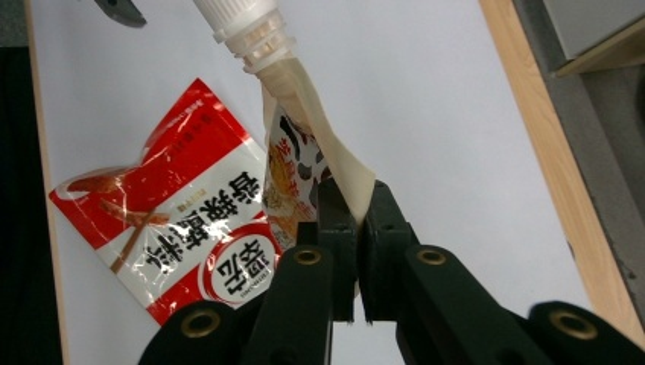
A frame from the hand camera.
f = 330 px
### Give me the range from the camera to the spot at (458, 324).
About 5.2 cm from the camera.

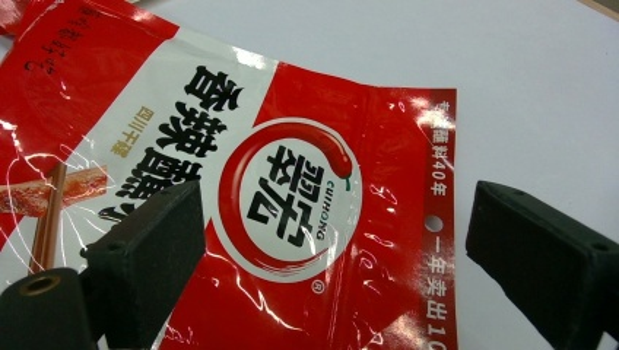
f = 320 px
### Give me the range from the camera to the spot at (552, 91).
About 22.4 cm from the camera.

